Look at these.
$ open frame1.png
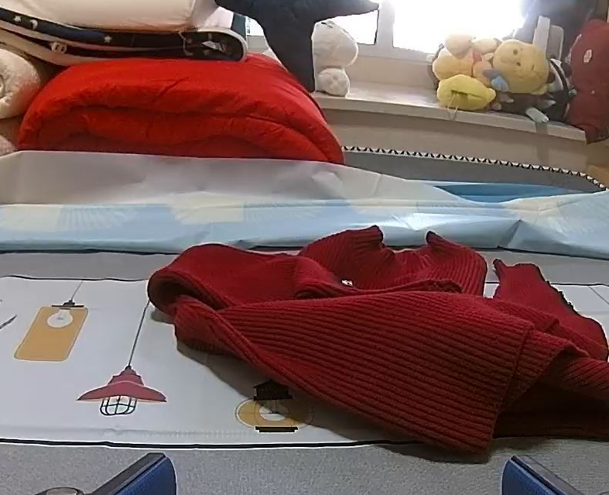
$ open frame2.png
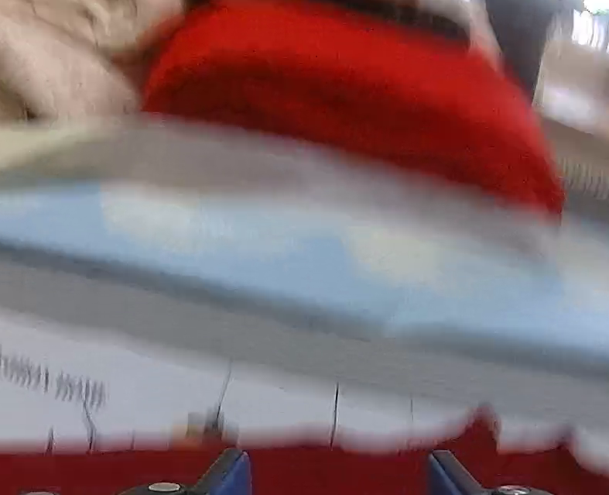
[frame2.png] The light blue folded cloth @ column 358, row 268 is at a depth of 65.6 cm.
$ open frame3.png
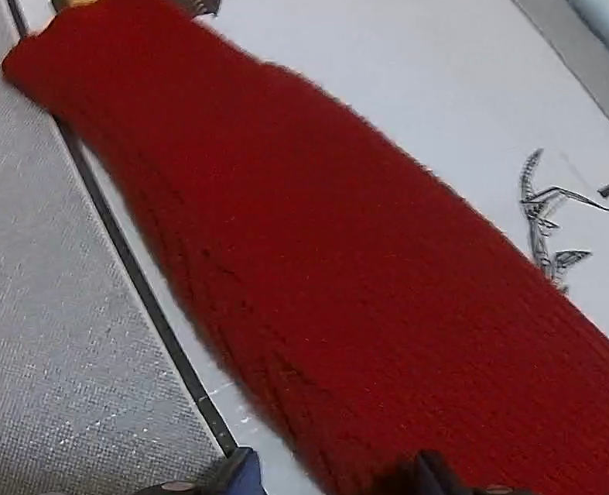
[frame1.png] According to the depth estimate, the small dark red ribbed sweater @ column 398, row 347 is 45.1 cm from the camera.
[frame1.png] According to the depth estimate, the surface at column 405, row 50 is 226.2 cm from the camera.
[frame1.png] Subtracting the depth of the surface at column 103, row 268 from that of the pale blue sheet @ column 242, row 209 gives 18.8 cm.
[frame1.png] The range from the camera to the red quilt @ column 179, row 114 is 93.0 cm.
